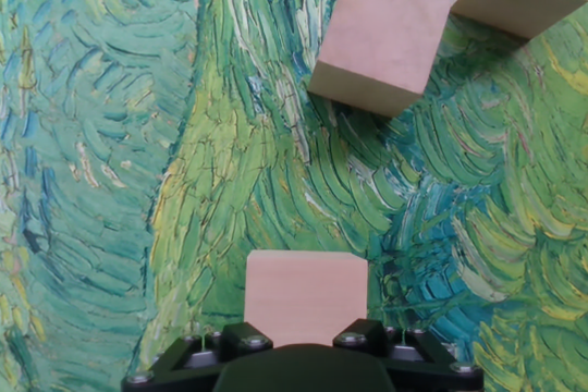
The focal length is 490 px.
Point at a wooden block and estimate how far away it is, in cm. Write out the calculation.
Location: (381, 39)
Opposite edges: (328, 30), (432, 62)
Size in pixels = √((432 - 328)² + (62 - 30)²) = 109 px
Physical size ≈ 5.7 cm
Distance from the camera = focal length × physical size / size in pixels = 490 × 5.7 / 109 = 25.6 cm
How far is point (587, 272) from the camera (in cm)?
32.3
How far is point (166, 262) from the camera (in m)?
0.291
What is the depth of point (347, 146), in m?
0.310
